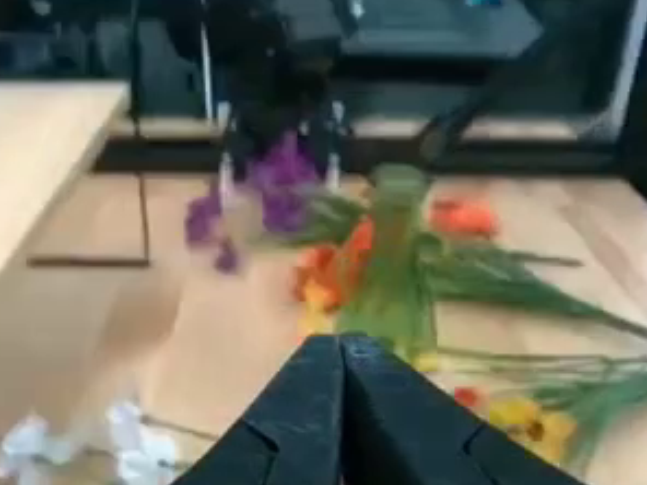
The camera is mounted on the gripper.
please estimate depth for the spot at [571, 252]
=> approx. 622 millimetres
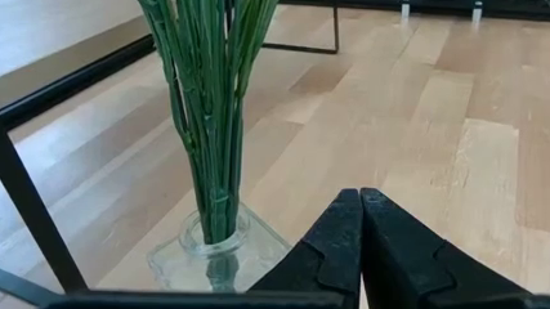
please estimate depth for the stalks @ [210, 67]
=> approx. 144 millimetres
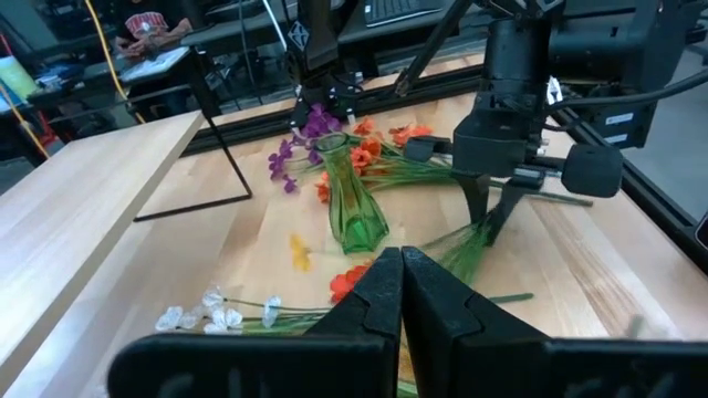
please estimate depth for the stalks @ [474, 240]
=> approx. 360 millimetres
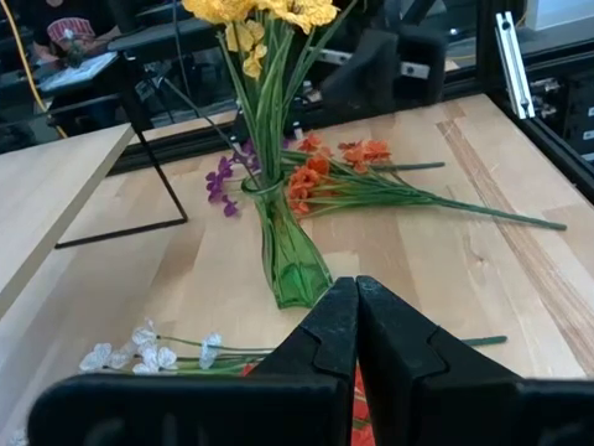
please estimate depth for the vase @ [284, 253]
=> approx. 345 millimetres
